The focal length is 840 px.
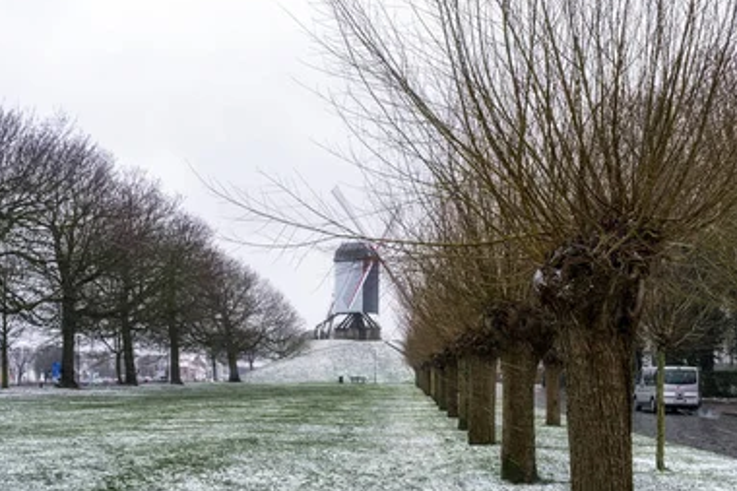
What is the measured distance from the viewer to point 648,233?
224 inches

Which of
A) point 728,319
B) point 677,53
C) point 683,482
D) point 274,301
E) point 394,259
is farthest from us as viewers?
point 274,301

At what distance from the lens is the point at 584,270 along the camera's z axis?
5.68 m

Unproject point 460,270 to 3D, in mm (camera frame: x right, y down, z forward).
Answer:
(1143, 313, 10380)

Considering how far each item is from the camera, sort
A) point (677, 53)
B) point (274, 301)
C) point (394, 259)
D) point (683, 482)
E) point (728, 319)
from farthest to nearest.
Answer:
point (274, 301) > point (728, 319) > point (683, 482) > point (394, 259) > point (677, 53)

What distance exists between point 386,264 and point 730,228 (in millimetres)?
5496

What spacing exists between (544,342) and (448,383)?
1333 centimetres

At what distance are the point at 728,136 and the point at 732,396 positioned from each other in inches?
1603

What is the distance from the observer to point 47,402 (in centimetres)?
3086

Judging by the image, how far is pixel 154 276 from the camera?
40679 millimetres

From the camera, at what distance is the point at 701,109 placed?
5.89 meters

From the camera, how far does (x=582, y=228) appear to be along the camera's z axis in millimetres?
5764

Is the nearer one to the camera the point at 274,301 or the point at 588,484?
the point at 588,484

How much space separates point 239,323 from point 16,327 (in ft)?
62.4

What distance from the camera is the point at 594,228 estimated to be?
5.72 m

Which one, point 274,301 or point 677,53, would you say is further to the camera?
point 274,301

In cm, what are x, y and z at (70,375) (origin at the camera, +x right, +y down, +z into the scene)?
(-1506, 663, 4374)

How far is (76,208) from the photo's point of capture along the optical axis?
36.5m

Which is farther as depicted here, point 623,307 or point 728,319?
point 728,319

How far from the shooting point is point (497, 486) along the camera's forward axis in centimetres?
1011

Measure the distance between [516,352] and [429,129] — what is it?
4.46 metres

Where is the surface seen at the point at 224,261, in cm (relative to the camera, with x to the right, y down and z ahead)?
(-995, 111, 5931)

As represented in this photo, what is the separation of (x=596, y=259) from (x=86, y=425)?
16107mm
